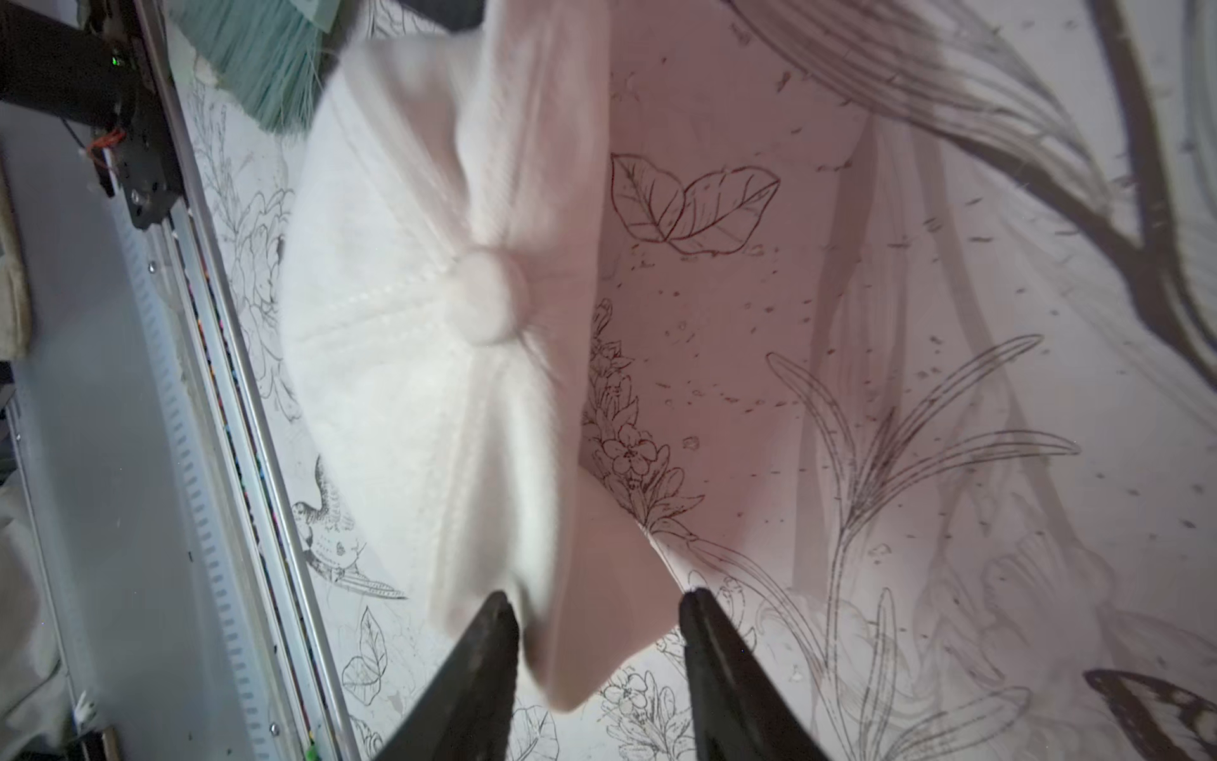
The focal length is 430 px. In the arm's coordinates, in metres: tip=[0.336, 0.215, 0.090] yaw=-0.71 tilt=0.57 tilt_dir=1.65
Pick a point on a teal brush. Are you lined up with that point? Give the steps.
Teal brush: at (255, 38)
Spot straight below the gripper: (687, 496)
Error right in the picture: about -0.242 m
Error up in the picture: about 0.211 m
Picture right, in the arm's axes = (cos(yaw), sin(yaw)) = (cos(-0.71), sin(-0.71)) = (0.758, -0.652)
Picture up, in the arm's axes = (-sin(yaw), cos(yaw)) = (0.652, 0.758)
Move = error right * picture right + error up * picture up = -0.242 * (0.758, -0.652) + 0.211 * (0.652, 0.758) = (-0.046, 0.318) m
Target = tip + move = (0.336, 0.215) + (-0.046, 0.318) = (0.290, 0.533) m
Distance to move = sqrt((-0.046)^2 + 0.318^2) = 0.321 m
Lined up (within 0.02 m)? 0.321 >= 0.02, so no
